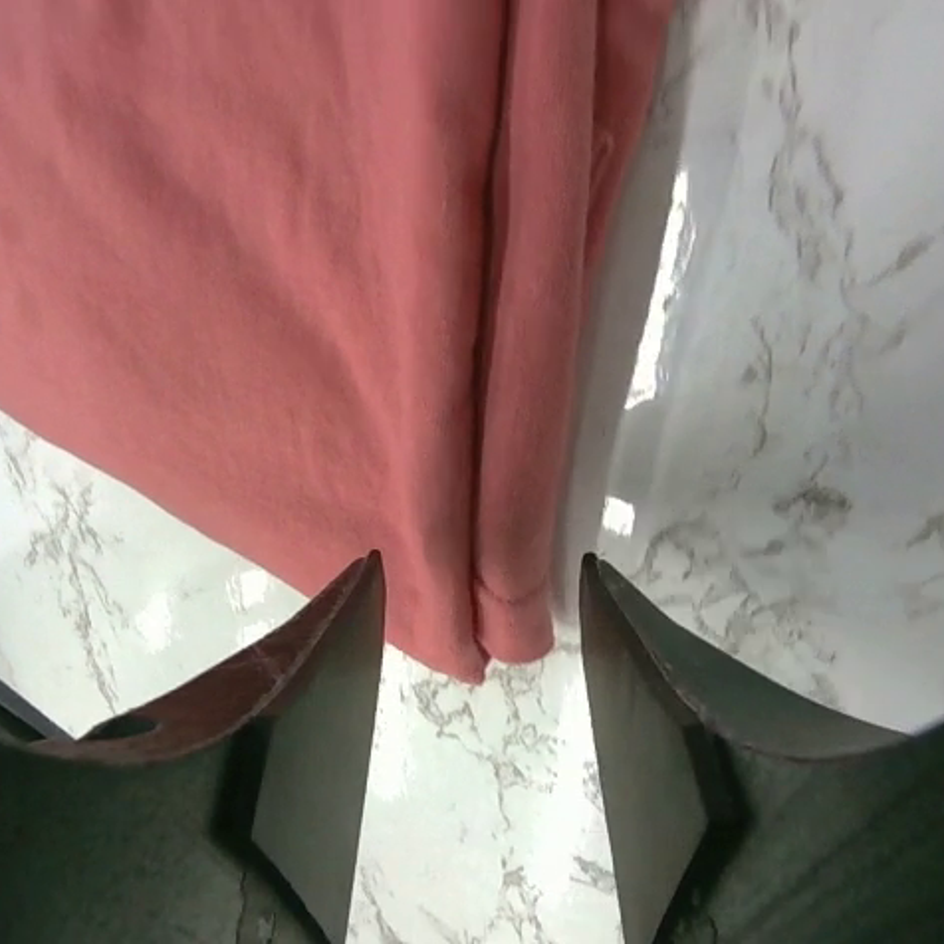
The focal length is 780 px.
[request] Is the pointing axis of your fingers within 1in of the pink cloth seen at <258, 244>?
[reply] No.
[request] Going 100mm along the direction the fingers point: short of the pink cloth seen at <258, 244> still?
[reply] No.
